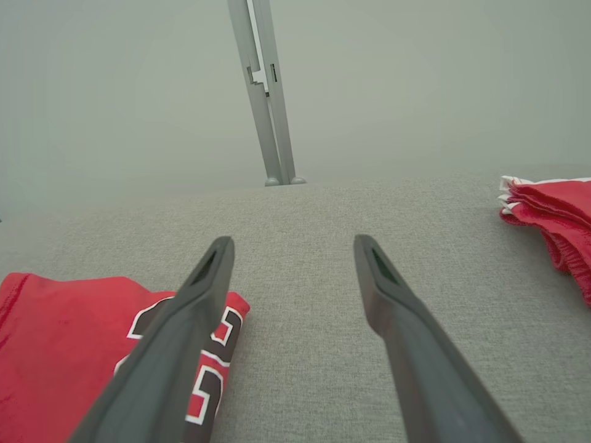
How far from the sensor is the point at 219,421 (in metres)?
0.19

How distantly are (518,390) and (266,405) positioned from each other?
0.513 feet

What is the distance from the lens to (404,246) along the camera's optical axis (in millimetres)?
299

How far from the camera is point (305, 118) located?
0.68 m

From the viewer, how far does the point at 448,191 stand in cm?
38.2

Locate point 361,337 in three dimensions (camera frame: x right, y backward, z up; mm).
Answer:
(48, -226, -85)

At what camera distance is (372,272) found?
89mm

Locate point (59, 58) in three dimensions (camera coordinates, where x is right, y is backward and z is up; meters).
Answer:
(-0.555, -0.666, 0.384)

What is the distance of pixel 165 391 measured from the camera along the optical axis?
60mm

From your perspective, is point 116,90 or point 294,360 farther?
point 116,90

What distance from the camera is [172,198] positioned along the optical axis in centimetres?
47.9

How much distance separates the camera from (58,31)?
63.1 centimetres

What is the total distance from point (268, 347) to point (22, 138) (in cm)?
99.7

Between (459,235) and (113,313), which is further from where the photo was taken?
(459,235)

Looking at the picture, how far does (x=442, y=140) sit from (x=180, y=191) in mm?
676

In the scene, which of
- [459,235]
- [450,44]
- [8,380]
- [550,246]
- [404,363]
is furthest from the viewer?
[450,44]

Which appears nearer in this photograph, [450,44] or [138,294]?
[138,294]

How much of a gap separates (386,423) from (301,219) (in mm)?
225

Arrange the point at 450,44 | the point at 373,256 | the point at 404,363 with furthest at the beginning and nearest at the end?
the point at 450,44
the point at 373,256
the point at 404,363

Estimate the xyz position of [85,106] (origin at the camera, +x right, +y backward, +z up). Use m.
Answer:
(-0.529, -0.728, 0.291)

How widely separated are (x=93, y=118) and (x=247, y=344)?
0.79m

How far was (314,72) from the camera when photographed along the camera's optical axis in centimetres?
62.8

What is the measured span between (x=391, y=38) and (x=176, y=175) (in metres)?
0.60
